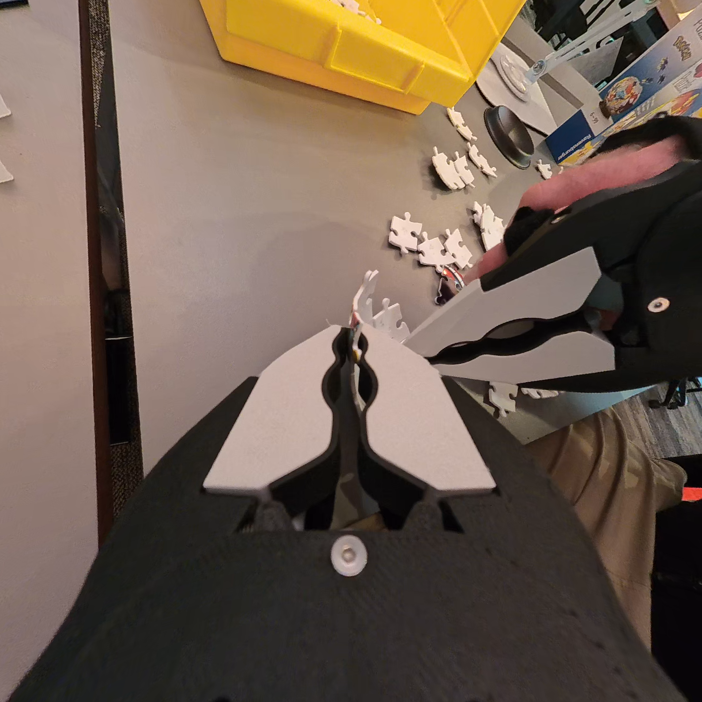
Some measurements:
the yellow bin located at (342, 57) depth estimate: 192 mm
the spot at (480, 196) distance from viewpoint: 306 mm
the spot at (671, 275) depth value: 106 mm
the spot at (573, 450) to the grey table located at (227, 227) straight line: 405 mm
